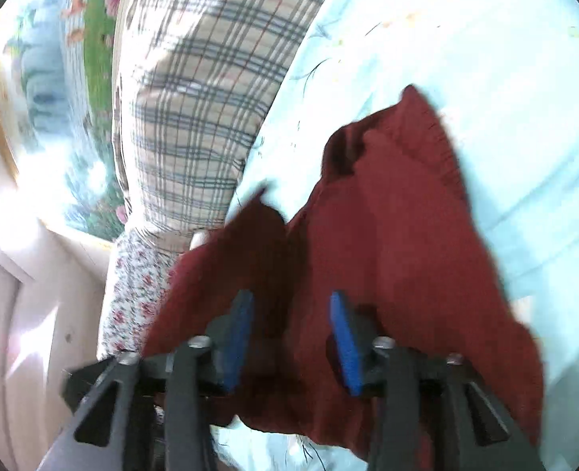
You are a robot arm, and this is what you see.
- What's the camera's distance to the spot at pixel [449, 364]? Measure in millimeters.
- 63 mm, roughly.
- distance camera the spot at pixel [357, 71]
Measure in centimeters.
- The depth is 21.5 cm.
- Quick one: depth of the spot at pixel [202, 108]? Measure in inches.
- Somewhere near 15.5 in.
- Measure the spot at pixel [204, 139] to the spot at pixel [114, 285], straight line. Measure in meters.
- I get 0.622 m.
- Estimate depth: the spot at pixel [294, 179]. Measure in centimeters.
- About 34.3 cm.
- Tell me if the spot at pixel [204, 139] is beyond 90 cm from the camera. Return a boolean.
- False
